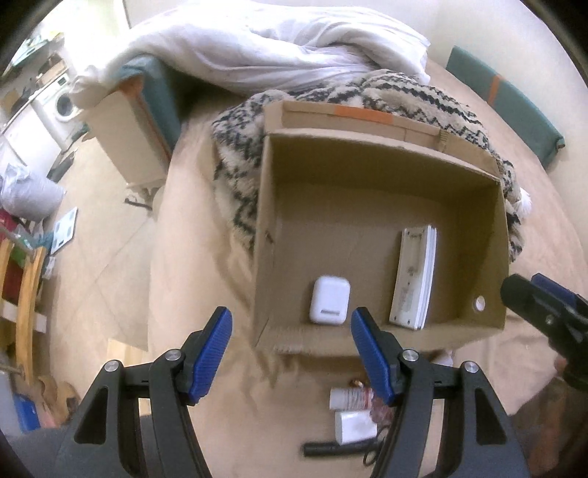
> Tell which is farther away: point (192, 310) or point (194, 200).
point (194, 200)
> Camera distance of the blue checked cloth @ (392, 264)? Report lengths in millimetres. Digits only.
can't see any blue checked cloth
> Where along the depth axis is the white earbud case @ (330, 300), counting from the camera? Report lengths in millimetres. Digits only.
248
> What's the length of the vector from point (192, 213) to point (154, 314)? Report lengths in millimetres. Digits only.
162
